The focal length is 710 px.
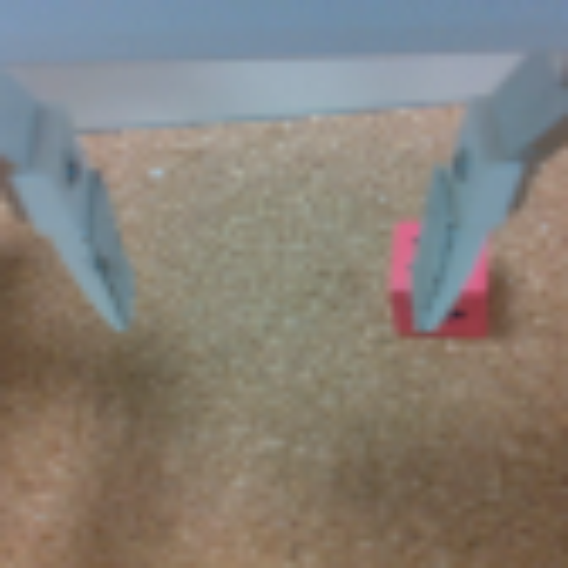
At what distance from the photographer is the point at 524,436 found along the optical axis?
260 mm

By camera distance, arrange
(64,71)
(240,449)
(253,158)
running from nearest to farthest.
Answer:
(240,449) < (253,158) < (64,71)

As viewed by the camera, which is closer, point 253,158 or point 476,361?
point 476,361

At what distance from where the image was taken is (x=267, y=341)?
1.004 feet

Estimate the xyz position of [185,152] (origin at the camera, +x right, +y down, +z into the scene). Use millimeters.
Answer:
(-57, -72, 387)

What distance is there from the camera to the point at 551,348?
279 mm

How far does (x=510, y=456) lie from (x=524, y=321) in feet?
0.191

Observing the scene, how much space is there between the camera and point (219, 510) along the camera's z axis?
266 millimetres

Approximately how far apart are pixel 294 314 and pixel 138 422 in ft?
0.261

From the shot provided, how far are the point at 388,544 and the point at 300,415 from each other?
0.195 feet

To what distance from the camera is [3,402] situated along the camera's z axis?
1.025 feet

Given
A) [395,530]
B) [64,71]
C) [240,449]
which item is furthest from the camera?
[64,71]

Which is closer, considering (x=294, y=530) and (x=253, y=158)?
(x=294, y=530)

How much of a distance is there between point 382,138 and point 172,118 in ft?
0.395

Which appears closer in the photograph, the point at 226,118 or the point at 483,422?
the point at 483,422

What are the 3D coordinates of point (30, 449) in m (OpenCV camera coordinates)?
(-0.108, 0.068, 0.297)

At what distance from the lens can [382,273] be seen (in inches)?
12.41

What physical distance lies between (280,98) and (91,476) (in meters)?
0.219

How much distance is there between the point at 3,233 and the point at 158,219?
8.4 cm

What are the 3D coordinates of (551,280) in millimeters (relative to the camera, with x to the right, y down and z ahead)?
(108, -2, 297)

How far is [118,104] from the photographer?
40.3 cm

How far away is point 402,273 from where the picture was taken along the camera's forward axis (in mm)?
270

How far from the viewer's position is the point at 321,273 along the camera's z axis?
0.322 metres
